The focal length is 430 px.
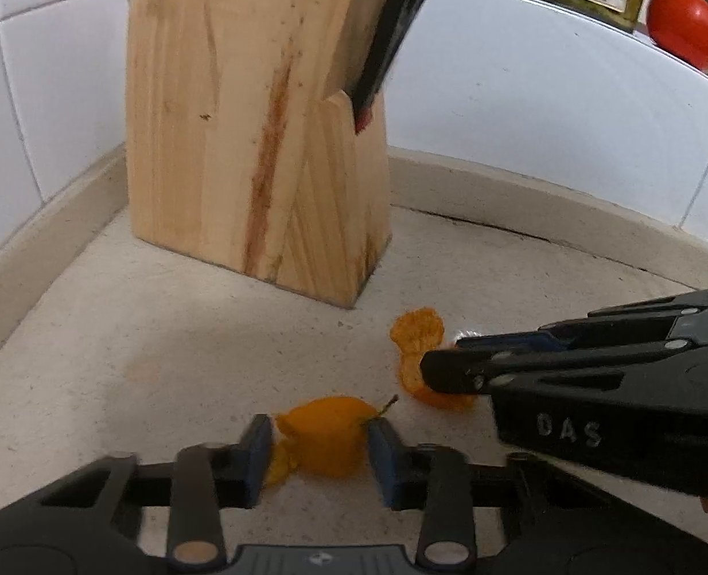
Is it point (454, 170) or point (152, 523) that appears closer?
point (152, 523)

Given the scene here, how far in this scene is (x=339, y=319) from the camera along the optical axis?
22.5 centimetres

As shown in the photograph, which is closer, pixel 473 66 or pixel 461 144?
pixel 473 66

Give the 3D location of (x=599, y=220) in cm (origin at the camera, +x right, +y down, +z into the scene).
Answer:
(18.3, -5.3, 27.9)

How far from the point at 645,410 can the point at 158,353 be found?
202 millimetres

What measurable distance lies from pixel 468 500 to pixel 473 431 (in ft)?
0.383

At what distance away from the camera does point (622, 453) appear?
74mm

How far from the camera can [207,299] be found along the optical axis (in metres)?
0.226

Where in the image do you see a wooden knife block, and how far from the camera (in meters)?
(254, 129), 0.178 meters

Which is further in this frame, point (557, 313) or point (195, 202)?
point (557, 313)

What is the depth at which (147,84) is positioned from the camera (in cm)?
17.7

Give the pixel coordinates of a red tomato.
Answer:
(684, 26)

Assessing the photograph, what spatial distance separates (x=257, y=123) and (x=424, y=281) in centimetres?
13.3

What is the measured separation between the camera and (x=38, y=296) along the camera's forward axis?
21.1 centimetres

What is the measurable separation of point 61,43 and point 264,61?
0.165m

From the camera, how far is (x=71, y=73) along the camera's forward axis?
0.211m

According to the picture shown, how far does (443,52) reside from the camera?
246mm

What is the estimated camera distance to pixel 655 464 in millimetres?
67

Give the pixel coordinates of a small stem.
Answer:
[388, 405]

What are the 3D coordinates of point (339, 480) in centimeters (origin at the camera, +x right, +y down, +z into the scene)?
(-0.5, 7.7, 15.9)

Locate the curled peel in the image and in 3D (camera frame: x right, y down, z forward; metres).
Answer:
(417,333), at (0.031, 0.022, 0.203)
